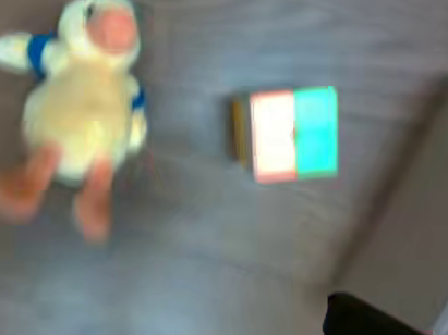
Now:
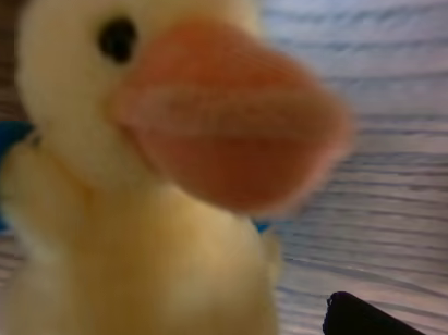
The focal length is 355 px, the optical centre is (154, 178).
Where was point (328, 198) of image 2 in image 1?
[171, 109]
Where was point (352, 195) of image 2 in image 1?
[180, 109]
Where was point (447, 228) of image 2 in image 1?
[221, 130]
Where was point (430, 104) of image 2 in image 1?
[206, 70]
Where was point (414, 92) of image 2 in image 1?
[200, 65]
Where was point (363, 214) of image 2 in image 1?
[186, 119]
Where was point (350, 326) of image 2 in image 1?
on the gripper
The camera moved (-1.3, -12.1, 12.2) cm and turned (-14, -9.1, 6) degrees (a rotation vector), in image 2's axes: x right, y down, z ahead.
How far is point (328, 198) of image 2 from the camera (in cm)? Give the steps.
Same point in image 1: (171, 109)
Lens distortion: small
Corrected for the turn = (171, 109) rotated by (14, 9.1, -6) degrees = (219, 5)
Disparity in y = 5 − 198 = -193 px
Pixels from centre = 5 − 178 = -173 px
Depth = (focal length × move down − pixels from centre × move ahead) ÷ disparity = (355 × (-12.1) − (-173) × 12.2) ÷ (-193) = (-4295.5 − (-2110.6)) ÷ (-193) = -2184.9 ÷ (-193) = 11.3 cm
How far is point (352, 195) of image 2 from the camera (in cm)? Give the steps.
Same point in image 1: (180, 109)
Lens distortion: small
Corrected for the turn = (180, 109) rotated by (14, 9.1, -6) degrees = (230, 4)
Disparity in y = 4 − 195 = -191 px
Pixels from centre = 4 − 178 = -174 px
Depth = (focal length × move down − pixels from centre × move ahead) ÷ disparity = (355 × (-12.1) − (-174) × 12.2) ÷ (-191) = (-4295.5 − (-2122.8)) ÷ (-191) = -2172.7 ÷ (-191) = 11.4 cm
